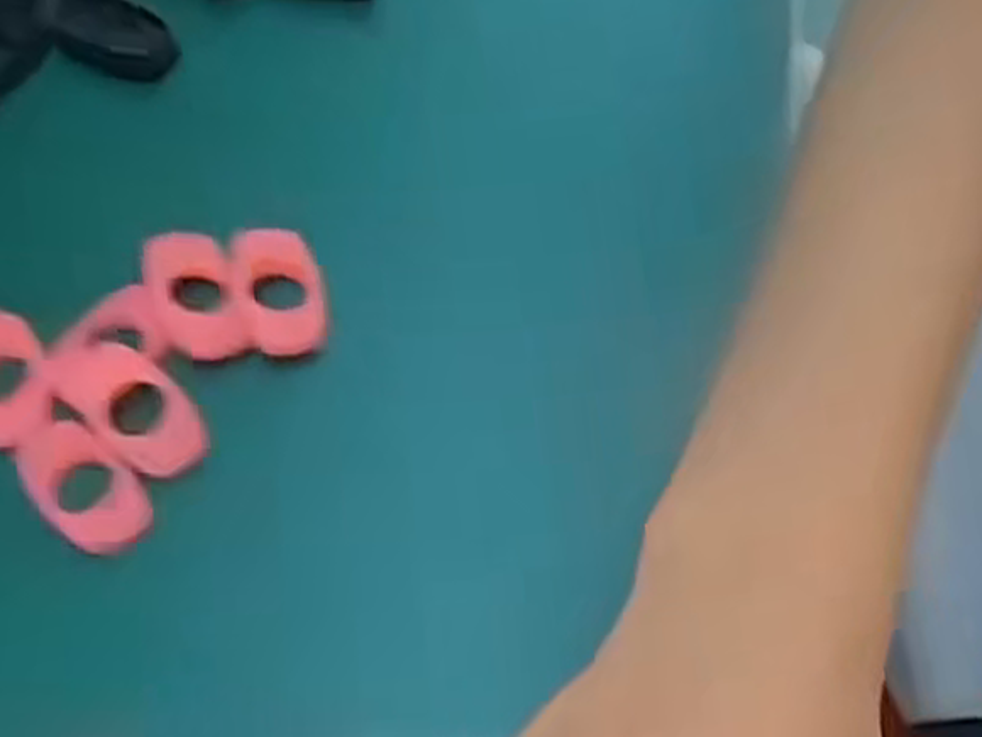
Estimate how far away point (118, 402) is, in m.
0.280
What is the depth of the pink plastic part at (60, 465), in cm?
27.8
